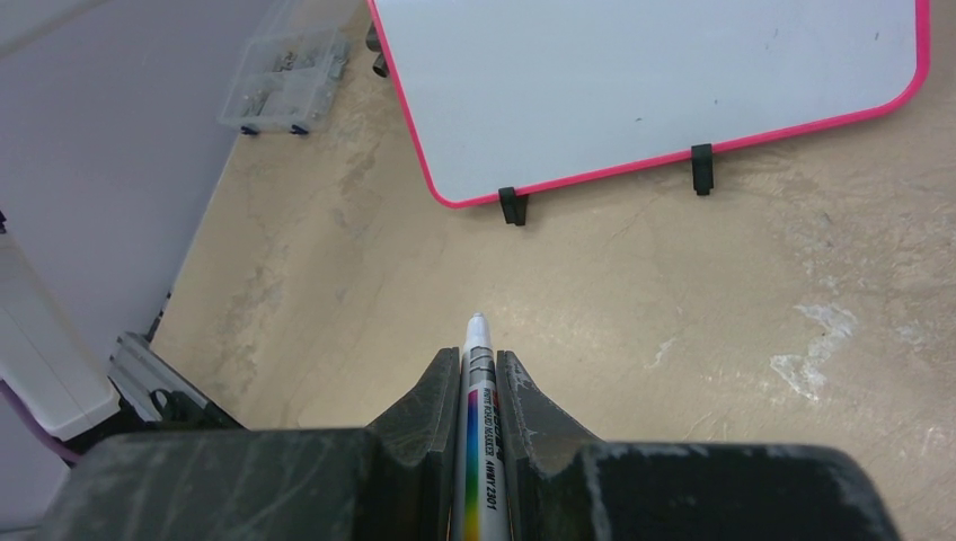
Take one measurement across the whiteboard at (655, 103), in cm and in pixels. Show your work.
Physical size ≈ 35.0 cm
Opposite edges: (403, 103), (902, 103)
Apparent size = 902 − 403 = 499 px
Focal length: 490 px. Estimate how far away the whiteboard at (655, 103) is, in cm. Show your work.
Distance from the camera = focal length × physical size ÷ apparent size = 490 × 35.0 ÷ 499 = 34.4 cm
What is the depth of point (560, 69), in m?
0.362
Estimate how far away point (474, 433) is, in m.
0.103
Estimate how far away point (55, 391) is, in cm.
41.2
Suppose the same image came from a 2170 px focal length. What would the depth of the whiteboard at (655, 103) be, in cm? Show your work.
Distance from the camera = focal length × physical size ÷ apparent size = 2170 × 35.0 ÷ 499 = 152.2 cm
